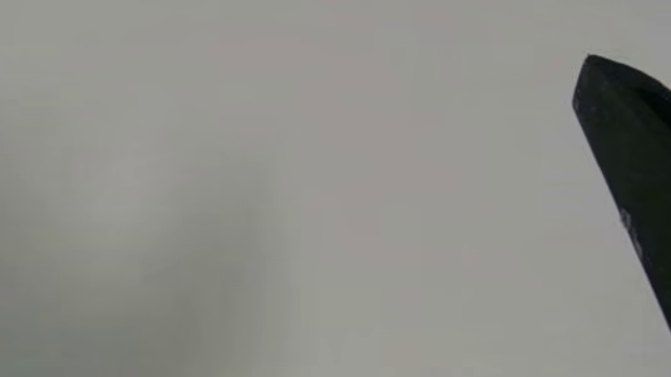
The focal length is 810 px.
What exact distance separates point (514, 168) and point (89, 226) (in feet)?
0.506

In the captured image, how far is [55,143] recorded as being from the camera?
0.992 feet

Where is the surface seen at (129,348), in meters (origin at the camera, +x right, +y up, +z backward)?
(-0.069, -0.053, -0.270)

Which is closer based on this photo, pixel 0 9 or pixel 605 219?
pixel 605 219

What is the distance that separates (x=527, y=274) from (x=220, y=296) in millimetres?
103

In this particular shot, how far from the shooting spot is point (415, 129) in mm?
308

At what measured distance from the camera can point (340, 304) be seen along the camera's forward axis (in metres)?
0.278

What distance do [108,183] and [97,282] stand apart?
0.038 m

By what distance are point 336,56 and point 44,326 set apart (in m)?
0.149

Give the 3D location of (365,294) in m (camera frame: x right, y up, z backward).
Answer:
(0.009, -0.035, -0.280)

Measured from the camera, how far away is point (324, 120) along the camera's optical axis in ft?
1.012

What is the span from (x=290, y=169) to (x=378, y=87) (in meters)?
0.049

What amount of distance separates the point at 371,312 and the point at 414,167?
56 millimetres

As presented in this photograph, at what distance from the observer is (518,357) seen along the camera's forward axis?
0.895 feet

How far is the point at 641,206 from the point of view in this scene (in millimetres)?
113

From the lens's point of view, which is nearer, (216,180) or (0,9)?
(216,180)

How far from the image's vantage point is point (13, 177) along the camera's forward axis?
0.970ft

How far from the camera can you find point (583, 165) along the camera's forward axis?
0.302 metres

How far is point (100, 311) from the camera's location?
0.275m

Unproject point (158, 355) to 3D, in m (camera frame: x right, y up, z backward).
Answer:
(-0.059, -0.055, -0.269)
